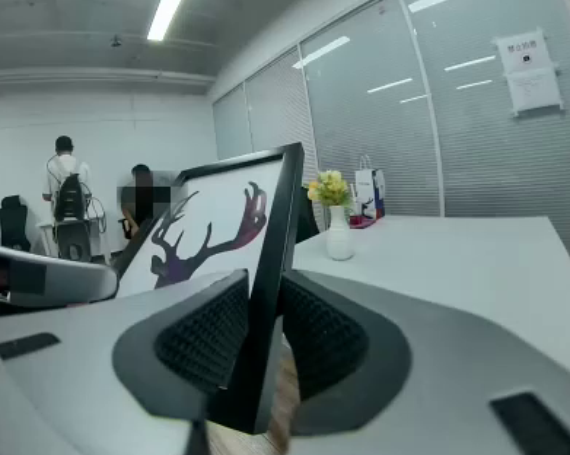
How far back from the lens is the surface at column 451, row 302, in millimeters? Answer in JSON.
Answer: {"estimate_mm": 485}
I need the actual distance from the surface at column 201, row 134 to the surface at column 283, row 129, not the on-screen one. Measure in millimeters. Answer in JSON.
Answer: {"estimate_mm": 1942}
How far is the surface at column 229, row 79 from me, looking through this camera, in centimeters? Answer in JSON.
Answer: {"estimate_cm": 276.5}
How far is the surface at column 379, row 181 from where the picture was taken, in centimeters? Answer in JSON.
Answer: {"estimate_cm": 117.3}
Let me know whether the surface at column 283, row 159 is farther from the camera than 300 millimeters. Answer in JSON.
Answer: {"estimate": false}
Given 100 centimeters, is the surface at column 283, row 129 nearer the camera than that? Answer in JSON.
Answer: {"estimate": false}
